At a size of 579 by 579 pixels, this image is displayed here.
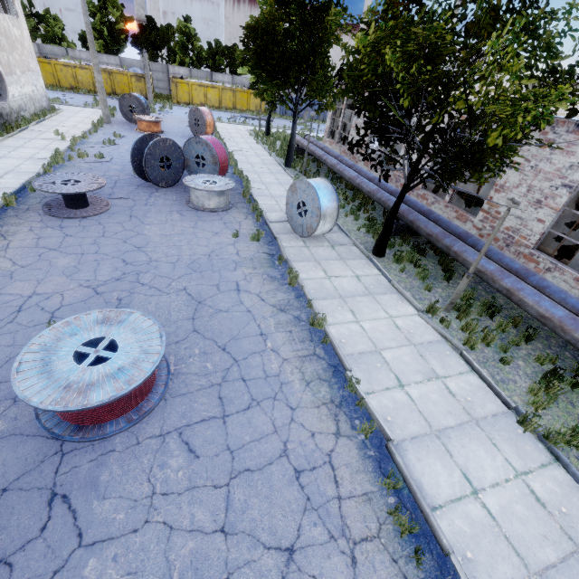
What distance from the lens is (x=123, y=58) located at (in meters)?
37.6

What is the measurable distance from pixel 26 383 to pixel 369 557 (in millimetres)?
5267

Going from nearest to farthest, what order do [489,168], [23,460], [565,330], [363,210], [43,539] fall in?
[43,539]
[23,460]
[565,330]
[489,168]
[363,210]

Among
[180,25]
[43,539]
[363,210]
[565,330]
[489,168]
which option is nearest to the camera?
[43,539]

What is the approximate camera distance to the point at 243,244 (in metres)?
10.0

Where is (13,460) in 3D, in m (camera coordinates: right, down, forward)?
(-3.91, 2.42, 4.09)

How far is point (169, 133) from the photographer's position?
22.4 metres

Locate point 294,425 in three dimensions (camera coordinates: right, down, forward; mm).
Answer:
(87, 2392, 5086)

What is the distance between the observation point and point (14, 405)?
185 inches

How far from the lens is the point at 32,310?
634 centimetres

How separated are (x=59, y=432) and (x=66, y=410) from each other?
0.93m

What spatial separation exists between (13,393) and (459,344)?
916cm

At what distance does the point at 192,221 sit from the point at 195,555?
9707 mm

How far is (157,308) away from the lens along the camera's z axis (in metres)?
6.93

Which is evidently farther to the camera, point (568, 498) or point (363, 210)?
point (363, 210)

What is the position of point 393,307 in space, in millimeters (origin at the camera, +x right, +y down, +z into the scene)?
(3003, 507, 8320)

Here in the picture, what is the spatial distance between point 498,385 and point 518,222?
7.32 meters

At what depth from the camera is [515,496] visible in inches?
183

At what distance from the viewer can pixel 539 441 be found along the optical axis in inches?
217

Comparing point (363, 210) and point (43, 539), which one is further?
point (363, 210)

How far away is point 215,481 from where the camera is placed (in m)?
4.24

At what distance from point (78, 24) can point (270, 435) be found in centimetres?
8222

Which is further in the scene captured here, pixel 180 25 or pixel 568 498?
pixel 180 25
